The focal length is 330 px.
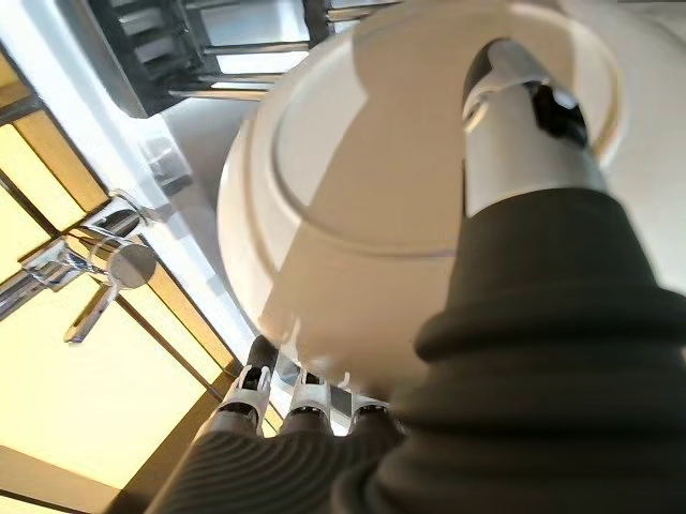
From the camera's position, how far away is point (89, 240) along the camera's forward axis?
0.271 meters

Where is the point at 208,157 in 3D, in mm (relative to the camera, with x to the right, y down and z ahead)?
(-115, -94, 298)

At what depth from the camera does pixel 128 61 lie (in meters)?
0.224

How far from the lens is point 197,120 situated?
276mm

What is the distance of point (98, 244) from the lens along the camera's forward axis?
26.8 centimetres

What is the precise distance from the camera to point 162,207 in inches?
12.02

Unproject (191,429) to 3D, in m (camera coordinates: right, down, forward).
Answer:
(-0.261, 0.308, 0.599)

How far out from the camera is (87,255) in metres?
0.269

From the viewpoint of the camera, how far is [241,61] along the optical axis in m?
0.248

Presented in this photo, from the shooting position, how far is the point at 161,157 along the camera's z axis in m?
0.285

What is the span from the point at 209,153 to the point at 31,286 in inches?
7.04

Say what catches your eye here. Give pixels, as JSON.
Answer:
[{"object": "plate", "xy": [355, 213]}]
